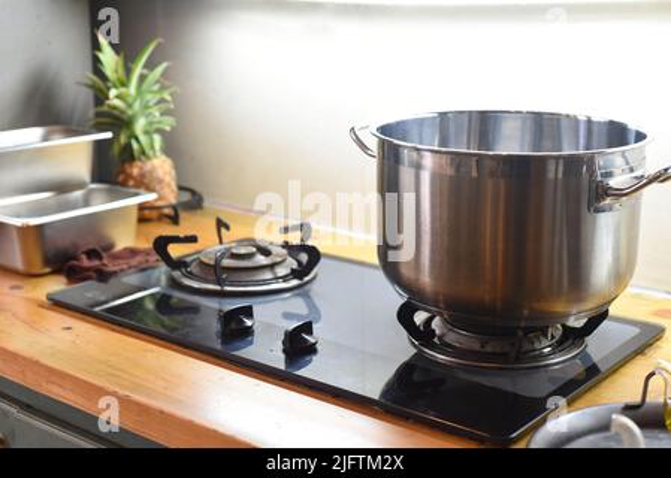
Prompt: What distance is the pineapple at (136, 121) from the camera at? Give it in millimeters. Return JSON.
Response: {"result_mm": 2380}

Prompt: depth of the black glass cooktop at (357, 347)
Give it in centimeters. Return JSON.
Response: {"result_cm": 181.1}

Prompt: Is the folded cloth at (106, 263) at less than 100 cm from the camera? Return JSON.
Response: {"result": false}

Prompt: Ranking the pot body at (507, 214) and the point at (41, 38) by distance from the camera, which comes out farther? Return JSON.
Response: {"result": "point at (41, 38)"}

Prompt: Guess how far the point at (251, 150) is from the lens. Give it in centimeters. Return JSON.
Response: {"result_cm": 250.3}

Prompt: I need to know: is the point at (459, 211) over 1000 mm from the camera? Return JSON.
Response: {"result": true}

